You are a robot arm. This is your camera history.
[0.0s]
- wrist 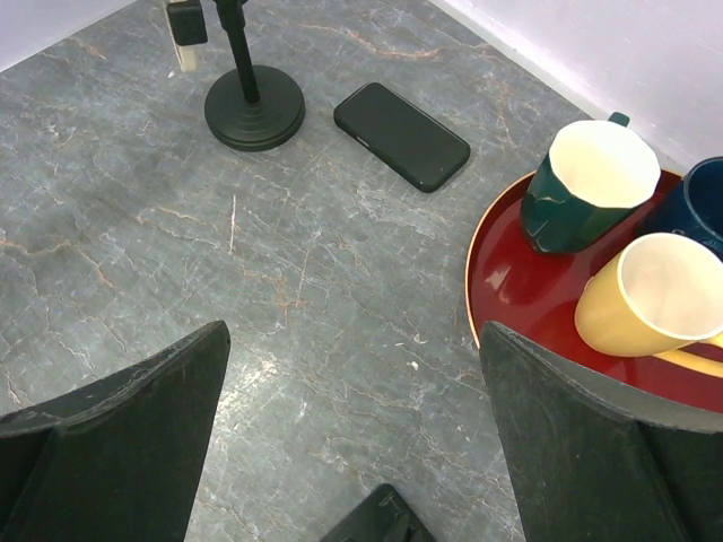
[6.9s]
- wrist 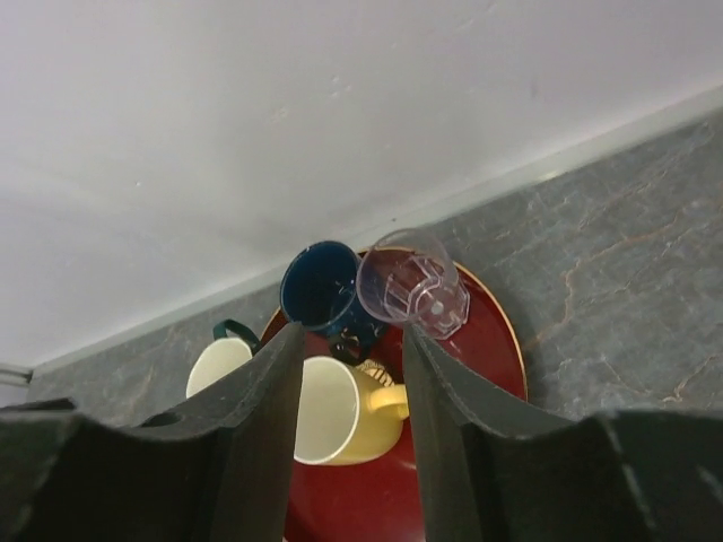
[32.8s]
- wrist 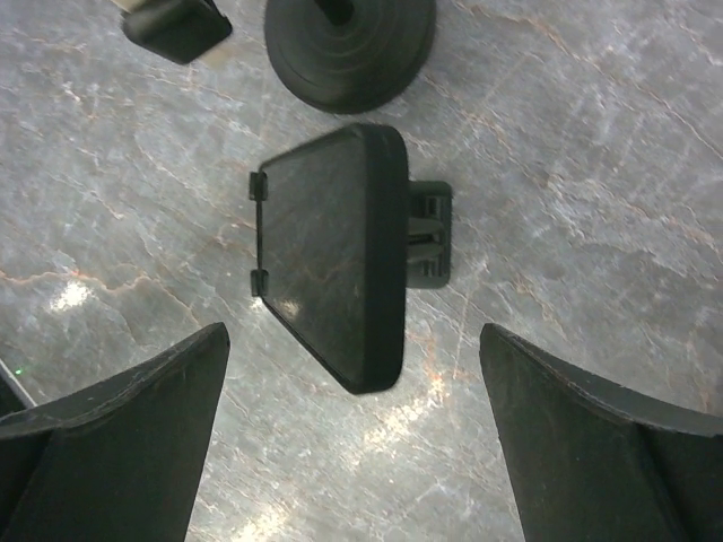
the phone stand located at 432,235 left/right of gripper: Right
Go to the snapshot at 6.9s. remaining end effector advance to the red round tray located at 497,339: 0.128 metres
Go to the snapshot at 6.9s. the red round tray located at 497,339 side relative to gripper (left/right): Right
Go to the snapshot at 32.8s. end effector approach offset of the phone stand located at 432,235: 0.102 metres
